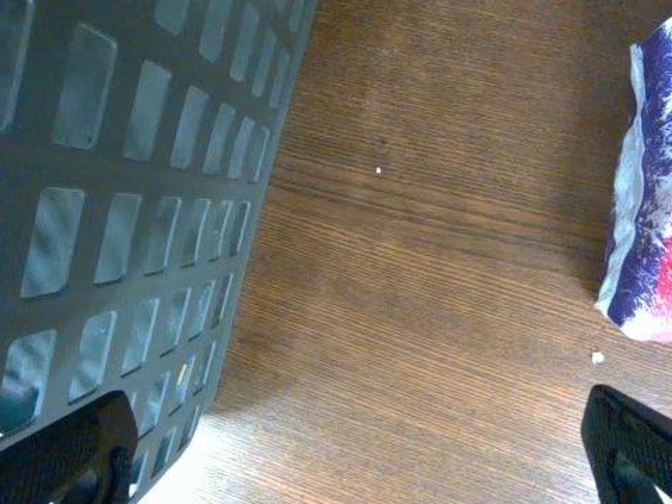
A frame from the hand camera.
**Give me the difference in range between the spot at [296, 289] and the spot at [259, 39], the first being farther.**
85 millimetres

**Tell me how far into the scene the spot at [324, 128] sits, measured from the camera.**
269 millimetres

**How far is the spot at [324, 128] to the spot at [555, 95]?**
128 millimetres

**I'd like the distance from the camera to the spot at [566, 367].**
235 millimetres

